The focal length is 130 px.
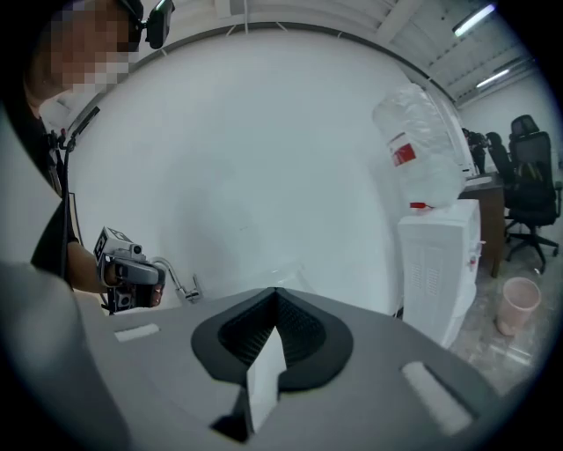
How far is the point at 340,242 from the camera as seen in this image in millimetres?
580

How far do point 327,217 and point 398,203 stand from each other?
499 mm

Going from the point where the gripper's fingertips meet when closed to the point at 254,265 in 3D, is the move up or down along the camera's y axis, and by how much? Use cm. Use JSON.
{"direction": "down", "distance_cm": 12.4}

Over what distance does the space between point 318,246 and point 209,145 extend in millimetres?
663

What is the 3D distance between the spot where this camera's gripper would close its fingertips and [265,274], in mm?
466

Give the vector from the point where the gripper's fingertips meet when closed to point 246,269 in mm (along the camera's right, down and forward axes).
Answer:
(-134, 140, 424)

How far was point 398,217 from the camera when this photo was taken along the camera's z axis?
62.6 centimetres

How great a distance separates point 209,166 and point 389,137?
777 millimetres

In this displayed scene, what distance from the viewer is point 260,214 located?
538 mm

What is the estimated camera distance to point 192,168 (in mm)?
501

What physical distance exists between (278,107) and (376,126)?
618 mm

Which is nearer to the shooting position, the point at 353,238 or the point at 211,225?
the point at 211,225

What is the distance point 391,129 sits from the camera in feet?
1.217

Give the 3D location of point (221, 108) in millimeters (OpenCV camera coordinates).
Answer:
(-296, -572, 510)

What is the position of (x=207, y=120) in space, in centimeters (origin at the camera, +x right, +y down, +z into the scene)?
(-35.7, -50.2, 50.3)

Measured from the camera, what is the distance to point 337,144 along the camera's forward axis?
22.90 inches

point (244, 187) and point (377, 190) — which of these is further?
point (377, 190)

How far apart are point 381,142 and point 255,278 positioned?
1.029 meters

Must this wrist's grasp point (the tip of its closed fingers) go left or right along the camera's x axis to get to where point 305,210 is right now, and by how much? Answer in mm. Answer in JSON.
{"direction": "right", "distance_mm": 115}

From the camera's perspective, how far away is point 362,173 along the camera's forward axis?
599mm

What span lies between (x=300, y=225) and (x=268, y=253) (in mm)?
178

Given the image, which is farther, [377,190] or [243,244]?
[377,190]

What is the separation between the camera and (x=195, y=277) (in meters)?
0.498

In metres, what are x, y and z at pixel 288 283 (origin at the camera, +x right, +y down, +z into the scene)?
(0.037, 0.261, 0.547)

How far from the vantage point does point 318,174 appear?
569 millimetres
